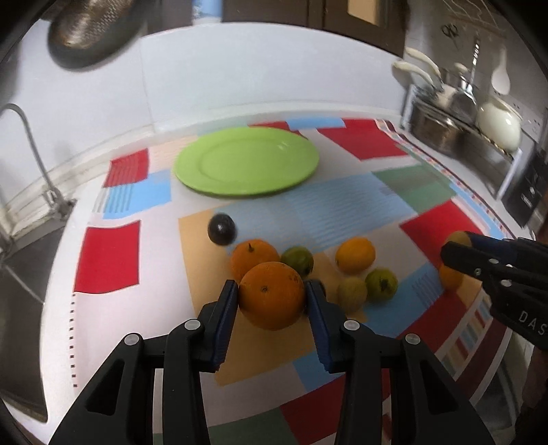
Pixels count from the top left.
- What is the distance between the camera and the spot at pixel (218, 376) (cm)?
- 11.9 cm
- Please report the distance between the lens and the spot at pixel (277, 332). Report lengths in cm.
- 14.4 cm
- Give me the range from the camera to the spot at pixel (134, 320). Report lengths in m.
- 0.140 m
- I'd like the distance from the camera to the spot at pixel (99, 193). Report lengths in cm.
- 24.6 cm
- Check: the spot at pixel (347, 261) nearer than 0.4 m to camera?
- yes
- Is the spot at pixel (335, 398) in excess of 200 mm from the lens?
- no
